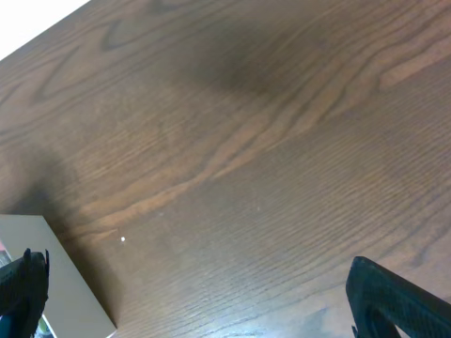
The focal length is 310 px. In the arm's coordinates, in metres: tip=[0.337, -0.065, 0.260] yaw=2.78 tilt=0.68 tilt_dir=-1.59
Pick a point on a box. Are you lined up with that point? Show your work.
Box: pixel (9, 233)
Where the gripper would land if lowered vertically: (259, 244)
Error right in the image ≈ -0.279 m
Error up in the image ≈ 0.011 m
Image right, in the arm's axes = (cos(yaw), sin(yaw)) = (cos(2.78), sin(2.78)) = (-0.935, 0.354)
Image up, in the arm's axes = (-sin(yaw), cos(yaw)) = (-0.354, -0.935)
Move = error right * image right + error up * image up = -0.279 * (-0.935, 0.354) + 0.011 * (-0.354, -0.935) = (0.257, -0.109) m
Target = tip + move = (0.337, -0.065) + (0.257, -0.109) = (0.594, -0.174) m
Distance to move = sqrt(0.257^2 + (-0.109)^2) = 0.279 m
Lined up (within 0.02 m)? 0.279 >= 0.02, so no
